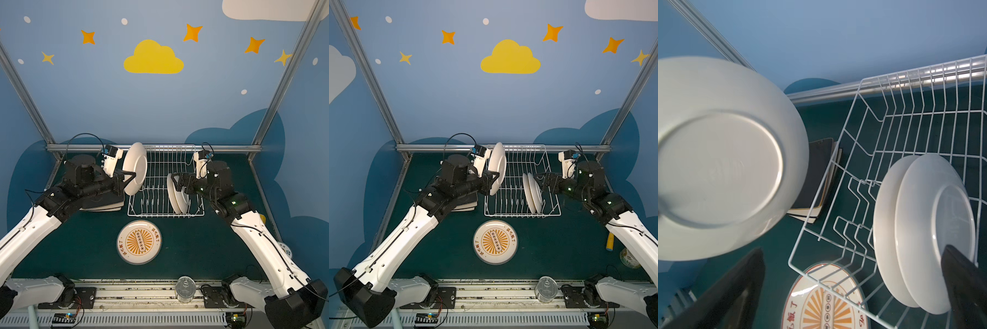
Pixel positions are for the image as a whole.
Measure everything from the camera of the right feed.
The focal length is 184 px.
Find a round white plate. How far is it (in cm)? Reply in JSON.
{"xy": [697, 159], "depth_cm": 17.6}
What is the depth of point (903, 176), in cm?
25.1
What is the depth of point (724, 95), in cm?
17.8
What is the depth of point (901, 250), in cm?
21.0
